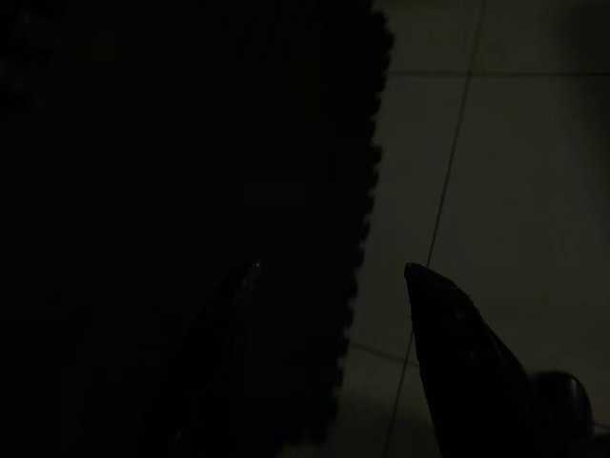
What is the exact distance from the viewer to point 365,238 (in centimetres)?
74.0

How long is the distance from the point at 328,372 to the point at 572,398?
14.98 inches

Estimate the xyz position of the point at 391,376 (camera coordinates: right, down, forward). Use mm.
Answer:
(150, 256, 662)

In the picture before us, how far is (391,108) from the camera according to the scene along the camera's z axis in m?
0.786

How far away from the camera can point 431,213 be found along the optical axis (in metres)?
0.707

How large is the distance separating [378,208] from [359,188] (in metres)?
0.054

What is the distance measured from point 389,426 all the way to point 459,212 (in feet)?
1.300

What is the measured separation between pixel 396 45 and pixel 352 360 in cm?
65.5

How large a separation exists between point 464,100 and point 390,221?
28.1 centimetres

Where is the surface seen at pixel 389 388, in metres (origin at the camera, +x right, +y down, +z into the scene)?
(0.146, 0.277, 0.660)

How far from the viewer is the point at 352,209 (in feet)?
2.407

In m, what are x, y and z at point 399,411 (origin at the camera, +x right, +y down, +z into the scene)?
(0.162, 0.311, 0.648)

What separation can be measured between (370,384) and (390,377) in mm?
38

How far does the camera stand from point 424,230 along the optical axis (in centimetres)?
70.2

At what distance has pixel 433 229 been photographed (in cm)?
69.8

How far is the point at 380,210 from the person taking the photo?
0.740 meters

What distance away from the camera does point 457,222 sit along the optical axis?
2.254 ft

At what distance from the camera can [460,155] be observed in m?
0.717
